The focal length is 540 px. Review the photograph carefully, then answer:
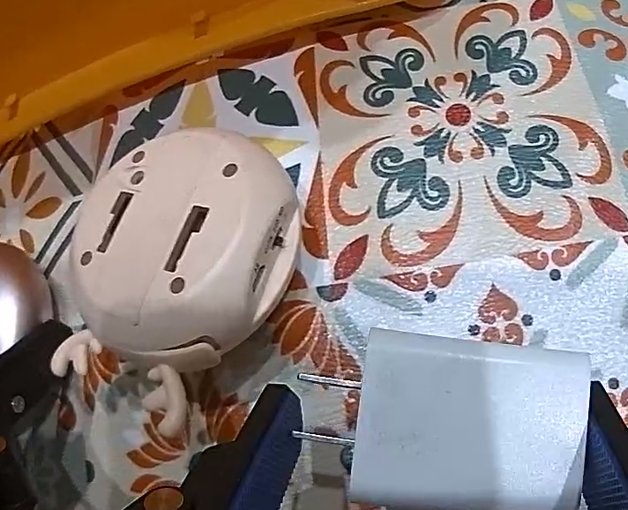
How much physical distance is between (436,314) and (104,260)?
93mm

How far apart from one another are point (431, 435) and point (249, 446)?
0.03 metres

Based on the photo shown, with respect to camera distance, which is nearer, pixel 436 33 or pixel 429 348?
pixel 429 348

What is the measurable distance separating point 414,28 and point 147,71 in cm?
10.1

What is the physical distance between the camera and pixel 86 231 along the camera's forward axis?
14.7 centimetres

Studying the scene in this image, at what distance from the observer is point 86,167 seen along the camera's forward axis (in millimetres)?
205

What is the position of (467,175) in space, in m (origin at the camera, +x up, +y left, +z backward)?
(0.025, -0.046, -0.160)

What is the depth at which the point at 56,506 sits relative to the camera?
161mm

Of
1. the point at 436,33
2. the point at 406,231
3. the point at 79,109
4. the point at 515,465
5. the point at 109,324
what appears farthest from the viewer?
the point at 79,109

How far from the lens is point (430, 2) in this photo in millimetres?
188

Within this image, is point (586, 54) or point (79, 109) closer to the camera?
point (586, 54)

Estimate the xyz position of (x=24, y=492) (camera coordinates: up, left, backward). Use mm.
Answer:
(-53, 71, -106)

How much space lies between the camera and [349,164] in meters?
0.17

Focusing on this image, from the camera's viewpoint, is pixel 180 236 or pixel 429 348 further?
pixel 180 236

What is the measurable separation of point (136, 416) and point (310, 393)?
0.06 metres

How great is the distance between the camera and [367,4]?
6.87 inches

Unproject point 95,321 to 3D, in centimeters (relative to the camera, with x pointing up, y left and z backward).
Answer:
(-1.7, 5.9, -13.7)

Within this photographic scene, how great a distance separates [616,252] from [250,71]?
14.4cm

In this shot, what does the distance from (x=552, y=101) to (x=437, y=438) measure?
4.76 inches

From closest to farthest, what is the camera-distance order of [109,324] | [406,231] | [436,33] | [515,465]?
1. [515,465]
2. [109,324]
3. [406,231]
4. [436,33]

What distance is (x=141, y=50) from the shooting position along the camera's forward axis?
0.20 meters

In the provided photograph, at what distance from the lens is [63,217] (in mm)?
199

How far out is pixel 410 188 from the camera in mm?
163
